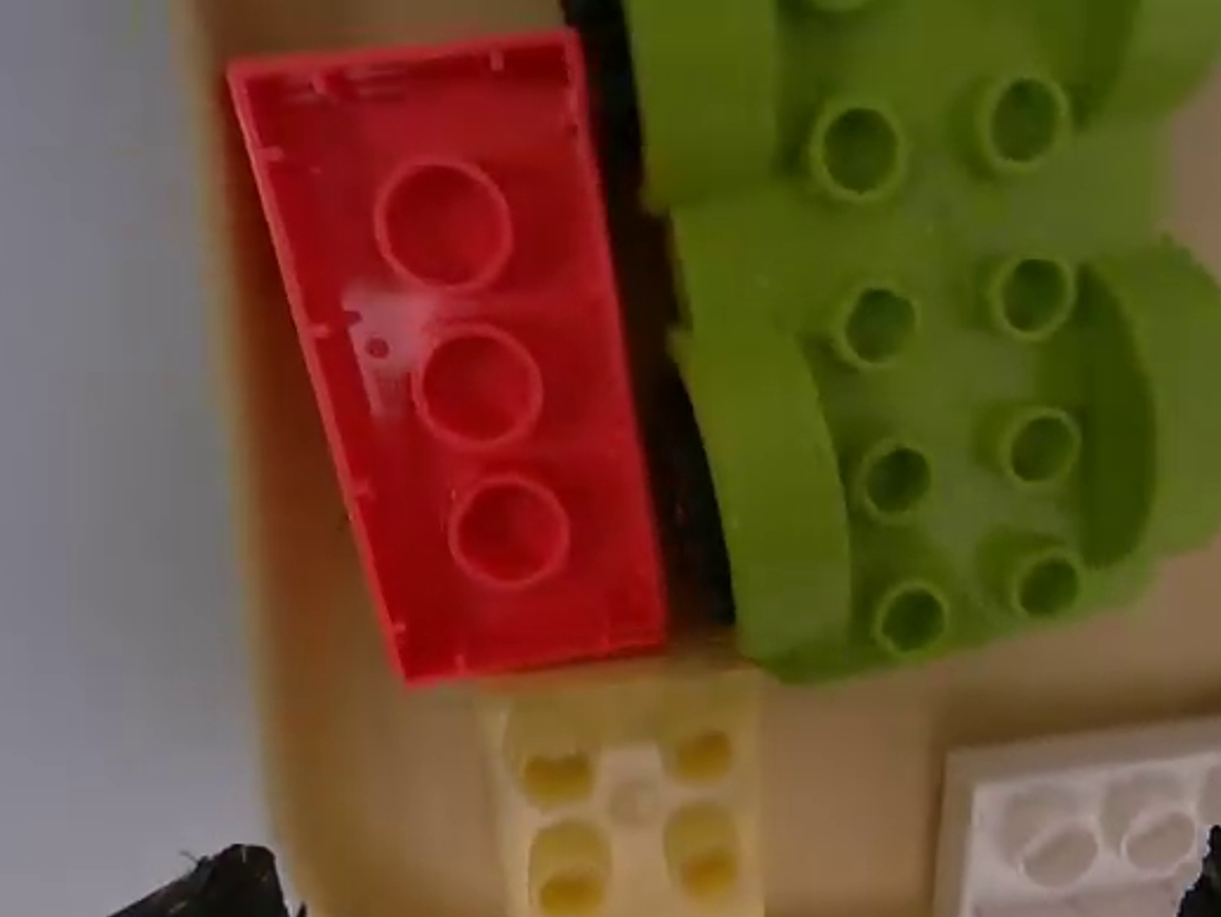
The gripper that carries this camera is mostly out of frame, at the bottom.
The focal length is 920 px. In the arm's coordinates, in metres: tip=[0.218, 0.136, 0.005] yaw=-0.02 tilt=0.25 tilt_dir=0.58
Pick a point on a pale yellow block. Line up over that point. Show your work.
Pale yellow block: pixel (632, 816)
Spot straight below the gripper: (699, 805)
Gap right in the image: about -0.008 m
Gap up in the image: about 0.000 m
Image right, in the arm's axes = (cos(yaw), sin(yaw)) = (cos(-0.02), sin(-0.02)) = (1.000, -0.020)
Image up, in the arm's axes = (-sin(yaw), cos(yaw)) = (0.020, 1.000)
Move = gap right * image right + gap up * image up = -0.008 * (1.000, -0.020) + 0.000 * (0.020, 1.000) = (-0.008, 0.000) m
Goal = tip + move = (0.218, 0.136) + (-0.008, 0.000) = (0.210, 0.136) m
Length of the move = sqrt((-0.008)^2 + 0.000^2) = 0.008 m
Lined up before moving (within 0.02 m)? 0.008 < 0.02, so yes
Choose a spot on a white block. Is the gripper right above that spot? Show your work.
White block: pixel (1132, 826)
Spot straight below the gripper: (699, 805)
Gap right in the image: about 0.067 m
Gap up in the image: about -0.018 m
Image right, in the arm's axes = (cos(yaw), sin(yaw)) = (cos(-0.02), sin(-0.02)) = (1.000, -0.020)
Image up, in the arm's axes = (-sin(yaw), cos(yaw)) = (0.020, 1.000)
Move = gap right * image right + gap up * image up = 0.067 * (1.000, -0.020) + (-0.018) * (0.020, 1.000) = (0.067, -0.019) m
Goal = tip + move = (0.218, 0.136) + (0.067, -0.019) = (0.285, 0.117) m
Length of the move = sqrt(0.067^2 + (-0.019)^2) = 0.070 m
Lined up (within 0.02 m)? 0.070 >= 0.02, so no
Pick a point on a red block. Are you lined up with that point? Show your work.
Red block: pixel (460, 350)
Spot straight below the gripper: (699, 805)
Gap right in the image: about -0.023 m
Gap up in the image: about 0.055 m
Image right, in the arm's axes = (cos(yaw), sin(yaw)) = (cos(-0.02), sin(-0.02)) = (1.000, -0.020)
Image up, in the arm's axes = (-sin(yaw), cos(yaw)) = (0.020, 1.000)
Move = gap right * image right + gap up * image up = -0.023 * (1.000, -0.020) + 0.055 * (0.020, 1.000) = (-0.022, 0.055) m
Goal = tip + move = (0.218, 0.136) + (-0.022, 0.055) = (0.196, 0.191) m
Length of the move = sqrt((-0.022)^2 + 0.055^2) = 0.059 m
Lined up (within 0.02 m)? 0.059 >= 0.02, so no
